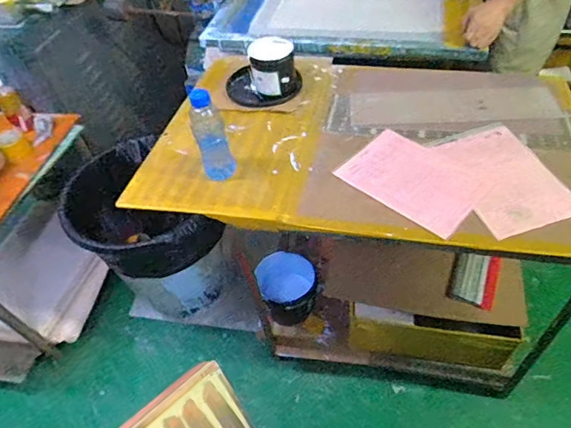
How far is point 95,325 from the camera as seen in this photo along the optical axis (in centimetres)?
171.8

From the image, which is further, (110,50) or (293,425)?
(110,50)

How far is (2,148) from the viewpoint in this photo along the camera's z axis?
5.004 ft

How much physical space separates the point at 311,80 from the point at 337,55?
185 millimetres

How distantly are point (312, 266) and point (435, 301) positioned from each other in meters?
0.425

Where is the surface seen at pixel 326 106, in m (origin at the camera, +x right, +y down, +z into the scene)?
(0.111, -0.290, 1.168)

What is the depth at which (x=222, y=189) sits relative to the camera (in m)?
1.019

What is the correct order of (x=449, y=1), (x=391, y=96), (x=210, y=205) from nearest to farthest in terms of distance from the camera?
(x=210, y=205)
(x=391, y=96)
(x=449, y=1)

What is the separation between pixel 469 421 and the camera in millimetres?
1368

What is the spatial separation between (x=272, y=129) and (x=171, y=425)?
2.835 feet

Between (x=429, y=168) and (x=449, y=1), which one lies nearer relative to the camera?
(x=429, y=168)

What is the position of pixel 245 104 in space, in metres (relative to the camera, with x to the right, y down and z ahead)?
(-0.109, -0.306, 1.226)

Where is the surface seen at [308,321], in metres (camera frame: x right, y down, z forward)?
(0.082, 0.371, 1.511)

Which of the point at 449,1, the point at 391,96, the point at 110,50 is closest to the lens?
the point at 391,96

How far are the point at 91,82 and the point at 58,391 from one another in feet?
3.857

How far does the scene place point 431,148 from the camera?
3.440ft

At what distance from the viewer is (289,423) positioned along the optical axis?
1498 millimetres

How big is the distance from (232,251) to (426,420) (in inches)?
34.48

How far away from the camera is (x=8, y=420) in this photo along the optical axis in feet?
5.221

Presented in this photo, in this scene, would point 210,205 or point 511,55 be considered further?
point 511,55

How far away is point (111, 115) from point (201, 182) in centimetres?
114.2

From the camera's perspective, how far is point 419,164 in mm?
1008

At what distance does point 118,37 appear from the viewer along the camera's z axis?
1968 millimetres
